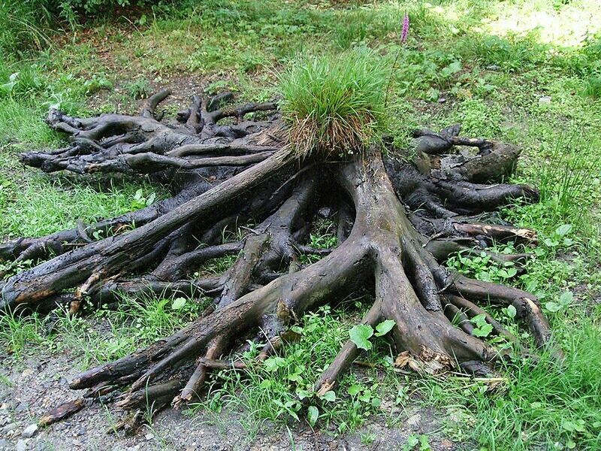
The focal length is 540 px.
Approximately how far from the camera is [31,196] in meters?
5.36

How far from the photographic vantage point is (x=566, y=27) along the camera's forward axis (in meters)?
7.78

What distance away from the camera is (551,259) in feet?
13.6

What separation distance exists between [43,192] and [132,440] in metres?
3.25

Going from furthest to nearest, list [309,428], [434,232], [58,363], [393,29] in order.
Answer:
[393,29], [434,232], [58,363], [309,428]

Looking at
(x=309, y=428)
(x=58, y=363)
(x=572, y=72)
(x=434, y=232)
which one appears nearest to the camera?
(x=309, y=428)

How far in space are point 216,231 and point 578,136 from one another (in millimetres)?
3840

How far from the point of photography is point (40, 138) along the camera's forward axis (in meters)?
6.24

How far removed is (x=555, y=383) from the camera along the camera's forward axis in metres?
3.02

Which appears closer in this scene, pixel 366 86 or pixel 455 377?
pixel 455 377

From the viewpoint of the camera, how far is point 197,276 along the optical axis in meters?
4.29

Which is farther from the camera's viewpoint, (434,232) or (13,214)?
(13,214)

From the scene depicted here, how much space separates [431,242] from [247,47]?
16.5ft

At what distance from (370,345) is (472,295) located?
0.94 metres

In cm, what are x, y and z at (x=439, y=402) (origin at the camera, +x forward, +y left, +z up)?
(310, -79, -101)

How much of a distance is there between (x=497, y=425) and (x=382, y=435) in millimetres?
611

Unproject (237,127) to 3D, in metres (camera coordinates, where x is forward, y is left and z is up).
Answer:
(5.77, 0.67, 1.04)

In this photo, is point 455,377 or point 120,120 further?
point 120,120

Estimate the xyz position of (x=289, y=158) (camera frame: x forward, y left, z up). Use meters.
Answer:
(4.39, 0.09, 0.54)

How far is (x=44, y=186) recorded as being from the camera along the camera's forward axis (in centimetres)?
554

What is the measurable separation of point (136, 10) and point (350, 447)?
8.45m

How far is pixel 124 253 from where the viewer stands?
162 inches

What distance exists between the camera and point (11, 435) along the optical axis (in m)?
3.17
